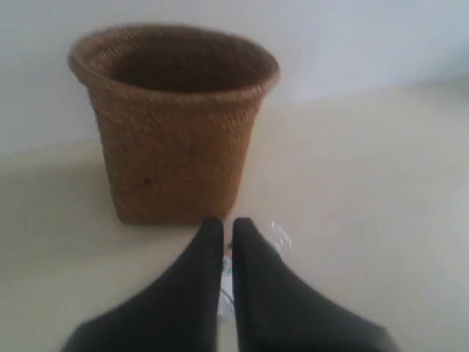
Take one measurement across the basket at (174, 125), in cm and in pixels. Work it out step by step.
Real size ≈ 28.4 cm
Edge pixels: (174, 25), (174, 225)
Size in the image = 225 − 25 = 200 px
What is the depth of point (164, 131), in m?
0.383
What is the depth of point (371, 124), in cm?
76.0
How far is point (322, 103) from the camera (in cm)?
81.4
